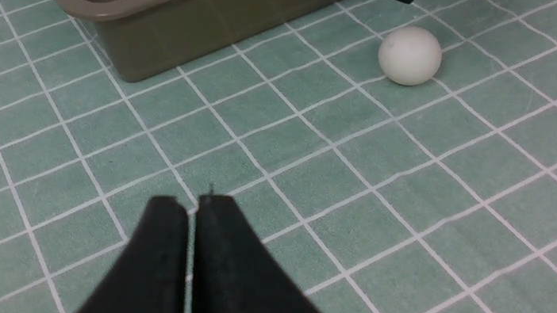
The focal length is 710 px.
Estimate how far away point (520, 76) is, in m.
0.495
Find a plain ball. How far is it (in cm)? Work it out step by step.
Location: (409, 47)
Opposite edges: (378, 55), (441, 55)
Apparent span = 441 - 378 = 63 px
Real span ~ 4.0 cm
Depth = focal length * real span / apparent span = 710 * 4.0 / 63 = 45.1 cm
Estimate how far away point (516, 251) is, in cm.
39.1
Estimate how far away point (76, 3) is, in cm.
46.0
